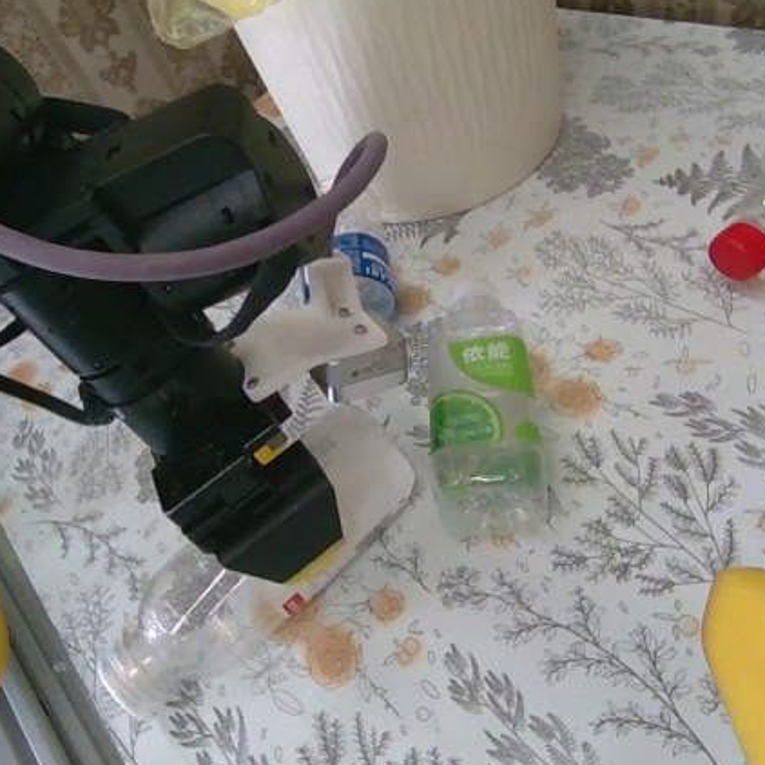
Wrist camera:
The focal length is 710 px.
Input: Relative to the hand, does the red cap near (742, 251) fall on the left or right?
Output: right
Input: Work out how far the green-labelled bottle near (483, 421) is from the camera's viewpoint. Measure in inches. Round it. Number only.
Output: 14
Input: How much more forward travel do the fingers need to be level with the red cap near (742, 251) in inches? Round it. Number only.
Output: 12
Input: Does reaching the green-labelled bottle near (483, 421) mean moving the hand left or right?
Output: right
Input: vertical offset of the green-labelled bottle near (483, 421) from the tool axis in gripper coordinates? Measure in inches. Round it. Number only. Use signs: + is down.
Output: 5
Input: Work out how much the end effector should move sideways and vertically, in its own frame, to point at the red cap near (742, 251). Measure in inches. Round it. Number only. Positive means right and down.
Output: (9, 2)
